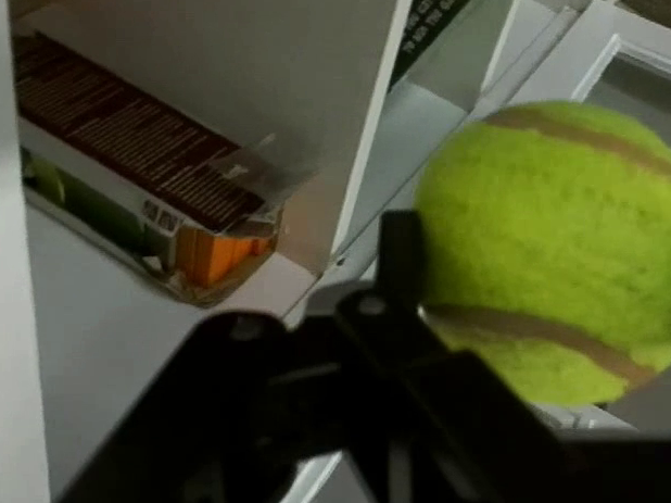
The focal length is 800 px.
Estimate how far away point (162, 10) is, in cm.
54.4
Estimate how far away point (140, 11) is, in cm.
55.4
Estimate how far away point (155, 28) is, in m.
0.555
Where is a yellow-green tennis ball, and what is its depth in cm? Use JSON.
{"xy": [558, 204], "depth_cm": 14.5}
